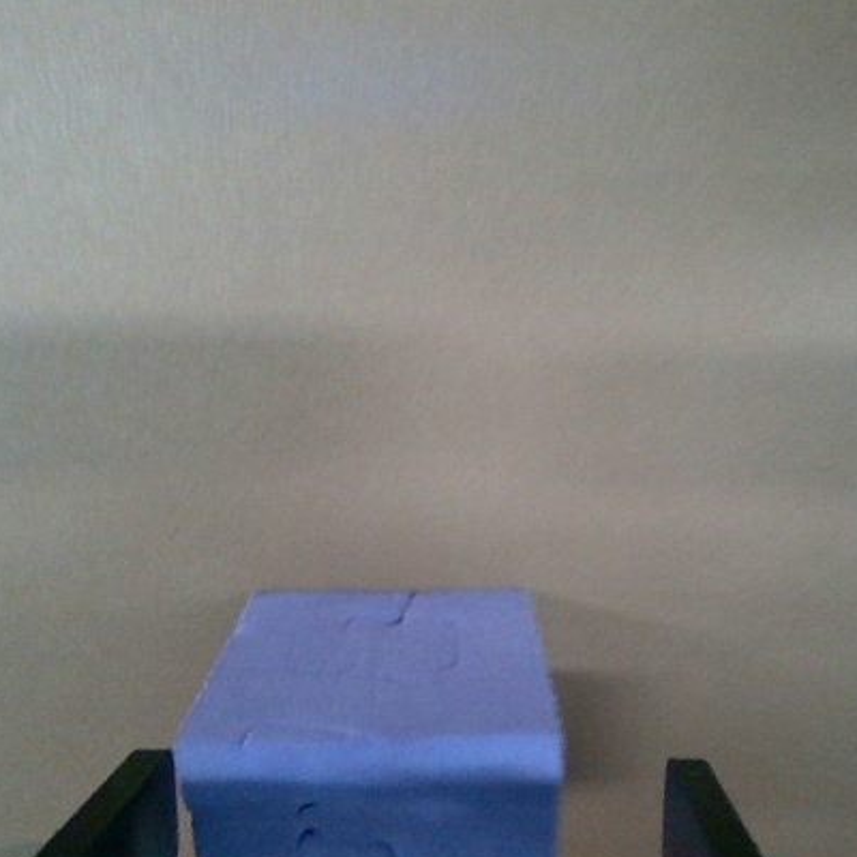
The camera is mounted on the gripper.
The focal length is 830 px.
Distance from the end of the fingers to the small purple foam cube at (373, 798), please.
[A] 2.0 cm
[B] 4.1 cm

B

